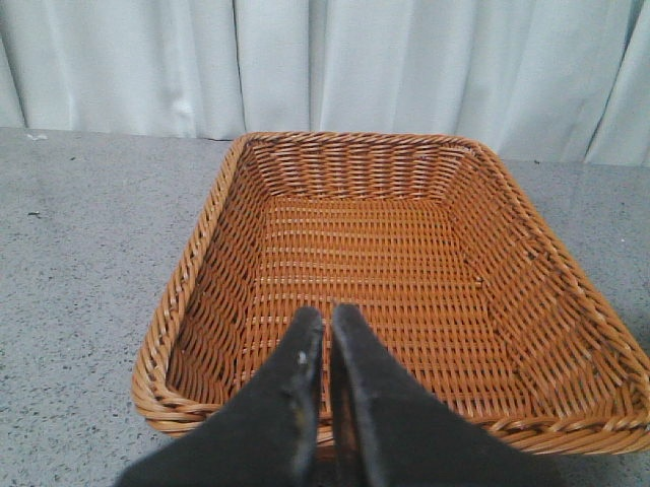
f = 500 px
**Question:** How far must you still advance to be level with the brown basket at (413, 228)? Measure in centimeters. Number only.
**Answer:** 31.5

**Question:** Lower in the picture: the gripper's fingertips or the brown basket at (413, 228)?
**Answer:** the gripper's fingertips

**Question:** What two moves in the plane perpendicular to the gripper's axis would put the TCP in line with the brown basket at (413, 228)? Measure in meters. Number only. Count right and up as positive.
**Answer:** 0.083, -0.088

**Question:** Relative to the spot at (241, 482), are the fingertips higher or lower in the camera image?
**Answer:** higher

